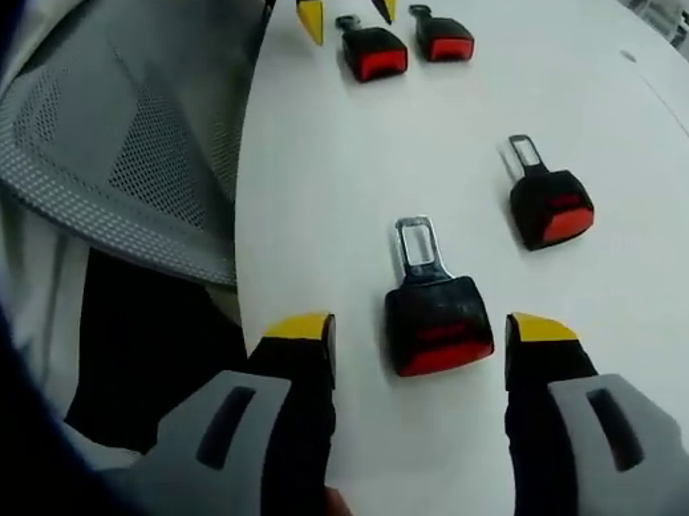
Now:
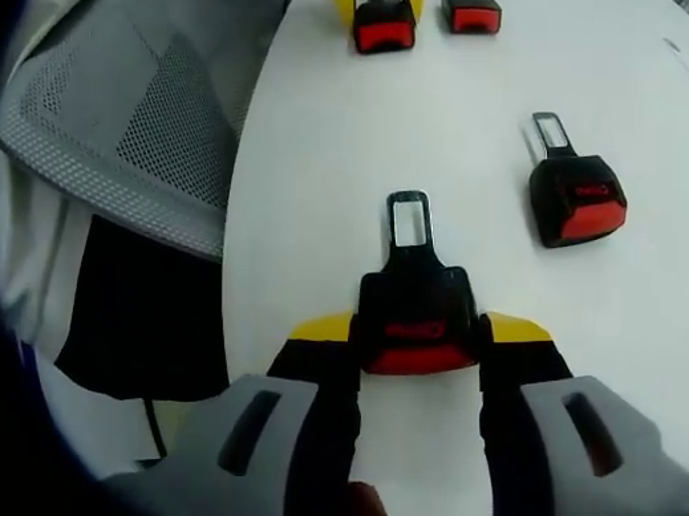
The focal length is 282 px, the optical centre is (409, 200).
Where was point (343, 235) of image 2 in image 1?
[352, 255]
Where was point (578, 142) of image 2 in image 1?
[548, 158]
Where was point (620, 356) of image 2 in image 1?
[604, 336]
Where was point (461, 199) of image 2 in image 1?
[453, 216]
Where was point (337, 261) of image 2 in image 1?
[351, 279]
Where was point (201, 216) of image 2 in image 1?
[205, 246]
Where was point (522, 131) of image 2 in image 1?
[499, 152]
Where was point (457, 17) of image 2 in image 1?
[434, 47]
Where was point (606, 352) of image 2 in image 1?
[591, 334]
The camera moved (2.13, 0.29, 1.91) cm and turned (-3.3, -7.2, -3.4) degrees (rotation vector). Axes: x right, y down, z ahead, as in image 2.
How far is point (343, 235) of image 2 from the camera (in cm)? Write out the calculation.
In image 1: (352, 255)
Lens distortion: small
Without the rotation = (352, 255) rotated by (3.3, 7.2, 3.4) degrees = (386, 235)
Disparity in x = 386 - 343 = 43 px
Pixels from centre = 386 - 409 = -23 px
Depth = (focal length * move right - pixels from centre * move ahead) / disparity = (282 * 2.13 - (-23) * 1.91) / 43 = (600.66 - (-43.93)) / 43 = 644.59 / 43 = 15.0 cm
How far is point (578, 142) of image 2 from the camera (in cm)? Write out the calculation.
In image 1: (548, 158)
Lens distortion: too large to triangulate
Depth ≈ 17.7 cm
